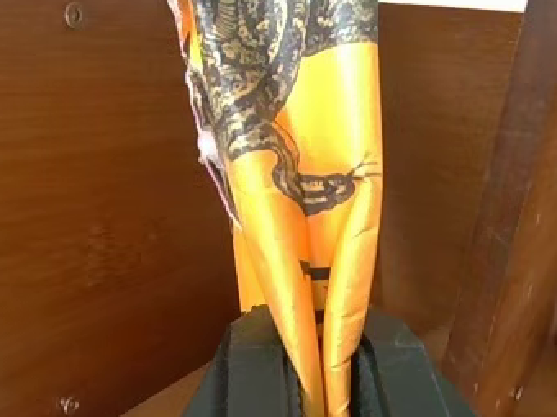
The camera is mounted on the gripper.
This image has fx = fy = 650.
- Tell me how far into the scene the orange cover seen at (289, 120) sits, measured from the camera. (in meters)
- 0.085 meters
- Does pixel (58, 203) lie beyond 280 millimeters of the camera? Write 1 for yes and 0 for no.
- 0
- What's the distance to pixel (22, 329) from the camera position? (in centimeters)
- 19.7 centimeters
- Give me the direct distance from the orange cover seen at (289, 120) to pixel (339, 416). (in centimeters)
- 3.8 centimeters
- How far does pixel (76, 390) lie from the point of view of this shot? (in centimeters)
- 22.5 centimeters
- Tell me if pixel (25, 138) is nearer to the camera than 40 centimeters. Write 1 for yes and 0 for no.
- 1
